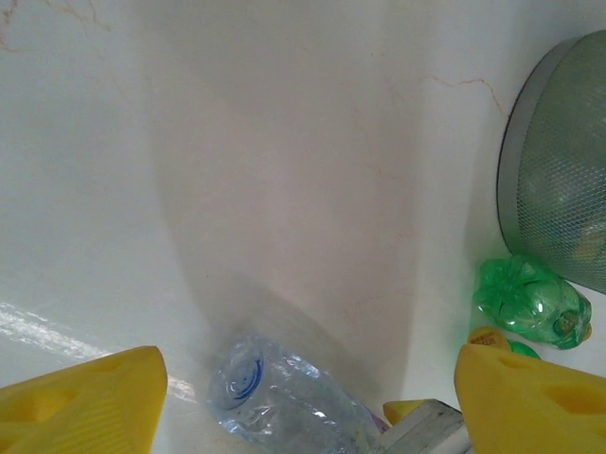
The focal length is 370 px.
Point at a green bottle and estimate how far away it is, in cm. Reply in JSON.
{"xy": [530, 303], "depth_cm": 27.7}
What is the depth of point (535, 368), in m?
0.076
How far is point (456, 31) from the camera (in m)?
0.247
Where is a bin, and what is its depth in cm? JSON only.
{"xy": [560, 189], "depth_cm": 26.2}
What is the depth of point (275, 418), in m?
0.220
